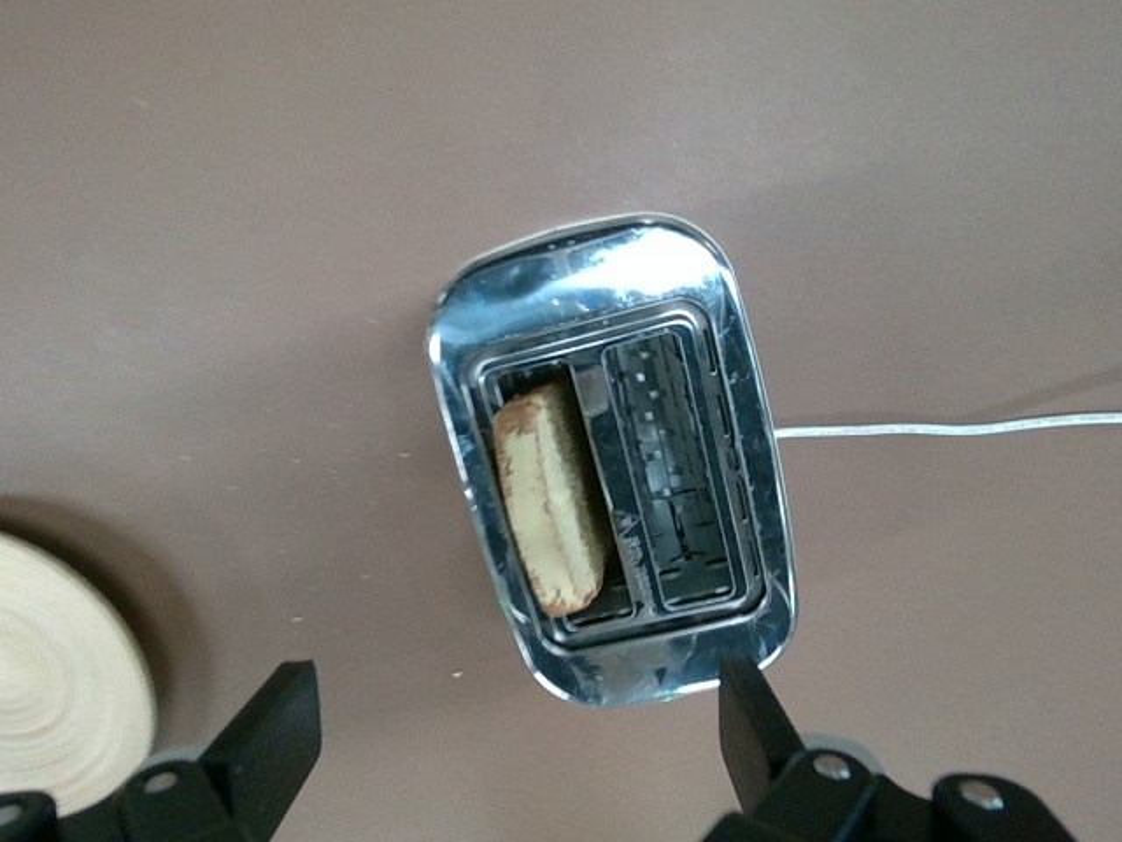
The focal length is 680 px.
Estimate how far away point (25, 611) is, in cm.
53.8
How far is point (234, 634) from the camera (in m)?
0.573
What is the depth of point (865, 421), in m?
0.499
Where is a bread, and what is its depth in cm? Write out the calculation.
Location: (547, 474)
Endpoints: (524, 393), (582, 607)
Span in the image = sqrt((582 - 524)^2 + (607 - 393)^2) = 222 px
True span: about 10.2 cm
Depth = focal length * true span / span in the image = 680 * 10.2 / 222 = 31.2 cm
